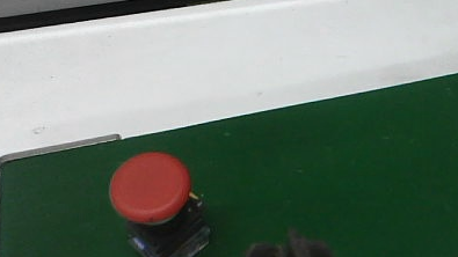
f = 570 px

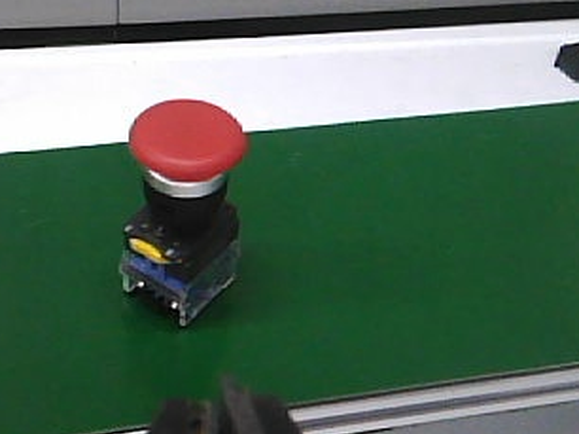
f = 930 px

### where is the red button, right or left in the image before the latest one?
left

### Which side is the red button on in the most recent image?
left

